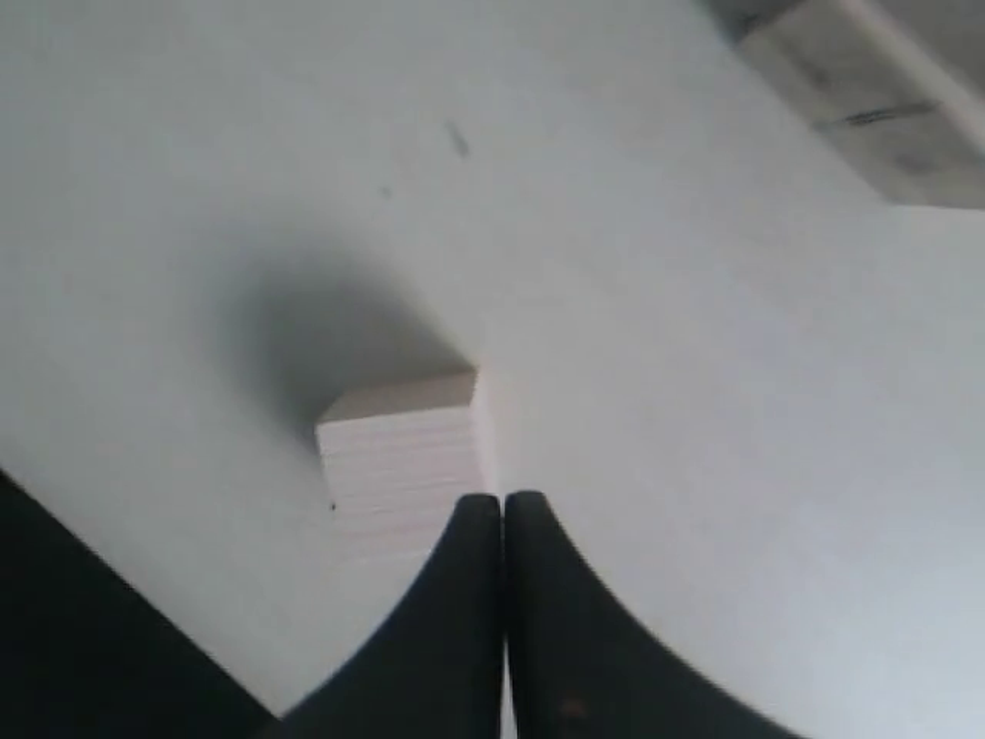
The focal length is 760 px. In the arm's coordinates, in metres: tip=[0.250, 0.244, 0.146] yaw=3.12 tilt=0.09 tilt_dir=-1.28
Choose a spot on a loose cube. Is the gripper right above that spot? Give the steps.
Loose cube: pixel (404, 464)
Spot straight below the gripper: (501, 314)
Error right in the picture ≈ -0.029 m
Error up in the picture ≈ -0.036 m
Picture right, in the arm's axes = (cos(yaw), sin(yaw)) = (cos(3.12), sin(3.12)) = (-1.000, 0.022)
Picture up, in the arm's axes = (-sin(yaw), cos(yaw)) = (-0.022, -1.000)
Move = error right * picture right + error up * picture up = -0.029 * (-1.000, 0.022) + (-0.036) * (-0.022, -1.000) = (0.030, 0.035) m
Target = tip + move = (0.250, 0.244) + (0.030, 0.035) = (0.280, 0.279) m
Length of the move = sqrt(0.030^2 + 0.035^2) = 0.046 m
Lined up (within 0.02 m)? 0.046 >= 0.02, so no
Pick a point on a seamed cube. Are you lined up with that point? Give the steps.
Seamed cube: pixel (862, 93)
Spot straight below the gripper: (501, 314)
Error right in the picture ≈ 0.097 m
Error up in the picture ≈ 0.077 m
Picture right, in the arm's axes = (cos(yaw), sin(yaw)) = (cos(3.12), sin(3.12)) = (-1.000, 0.022)
Picture up, in the arm's axes = (-sin(yaw), cos(yaw)) = (-0.022, -1.000)
Move = error right * picture right + error up * picture up = 0.097 * (-1.000, 0.022) + 0.077 * (-0.022, -1.000) = (-0.099, -0.075) m
Target = tip + move = (0.250, 0.244) + (-0.099, -0.075) = (0.151, 0.169) m
Length of the move = sqrt((-0.099)^2 + (-0.075)^2) = 0.124 m
Lined up (within 0.02 m)? 0.124 >= 0.02, so no
